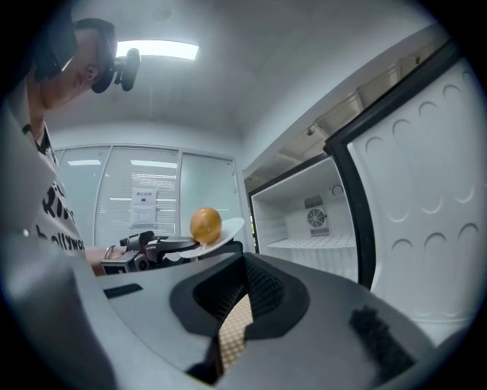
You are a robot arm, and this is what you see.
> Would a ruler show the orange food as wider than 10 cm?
no
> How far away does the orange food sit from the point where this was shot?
18.8 cm
